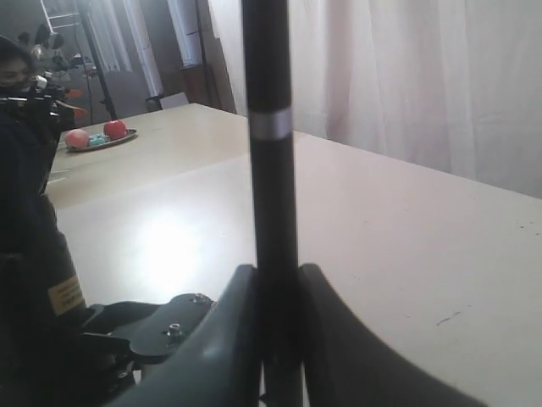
How far away does the spot at pixel column 158, row 32 sit from the point where this was shot? No need to be exact.
=> 3230 mm.
How far away does the spot at pixel column 273, row 391 sit from the point where this was shot? No need to be exact.
=> 107 mm.
How far away does the spot at pixel column 280, row 265 sit from the point where this was shot? No need to be exact.
=> 98 mm.
How far away does the spot at pixel column 115, row 23 sit from the point where this was shot? No need to be exact.
=> 3571 mm.
How far away does the spot at pixel column 327, row 63 sit from the point where this was shot? No need to be exact.
=> 1142 mm.
